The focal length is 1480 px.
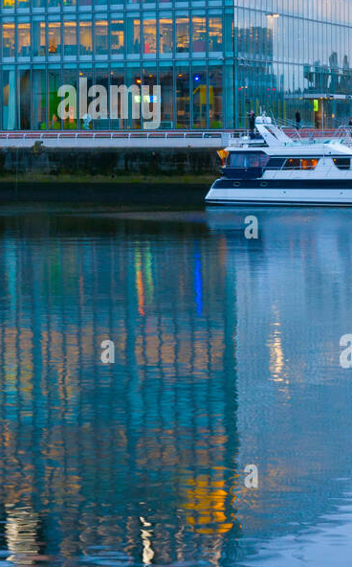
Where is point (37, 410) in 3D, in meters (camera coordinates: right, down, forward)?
(-2.16, 1.97, 23.37)

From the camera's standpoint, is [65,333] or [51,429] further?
[65,333]

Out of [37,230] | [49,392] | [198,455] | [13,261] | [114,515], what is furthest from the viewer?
[37,230]

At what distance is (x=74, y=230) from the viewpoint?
68.3m

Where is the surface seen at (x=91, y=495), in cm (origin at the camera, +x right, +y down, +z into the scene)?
(-101, 250, 1783)

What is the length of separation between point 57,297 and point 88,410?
16314mm

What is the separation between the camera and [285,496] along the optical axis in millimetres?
17763

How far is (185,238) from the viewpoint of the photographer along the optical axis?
61.8m

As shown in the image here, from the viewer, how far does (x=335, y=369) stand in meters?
27.3

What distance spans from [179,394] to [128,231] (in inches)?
1673

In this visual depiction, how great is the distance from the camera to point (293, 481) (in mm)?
18565

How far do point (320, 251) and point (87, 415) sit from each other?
33.3 meters

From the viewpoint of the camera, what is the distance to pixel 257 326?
110 feet

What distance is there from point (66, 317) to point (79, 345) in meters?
4.86

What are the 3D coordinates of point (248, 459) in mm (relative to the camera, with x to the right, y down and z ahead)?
(945, 2300, 19915)

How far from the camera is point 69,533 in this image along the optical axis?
632 inches

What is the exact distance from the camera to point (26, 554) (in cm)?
1528

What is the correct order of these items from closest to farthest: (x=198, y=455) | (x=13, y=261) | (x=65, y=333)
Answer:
(x=198, y=455) → (x=65, y=333) → (x=13, y=261)

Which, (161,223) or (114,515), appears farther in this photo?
(161,223)

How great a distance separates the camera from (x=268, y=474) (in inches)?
747

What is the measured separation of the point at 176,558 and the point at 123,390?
10.1 m

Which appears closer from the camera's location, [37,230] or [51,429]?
[51,429]

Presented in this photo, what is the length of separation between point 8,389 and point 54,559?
405 inches
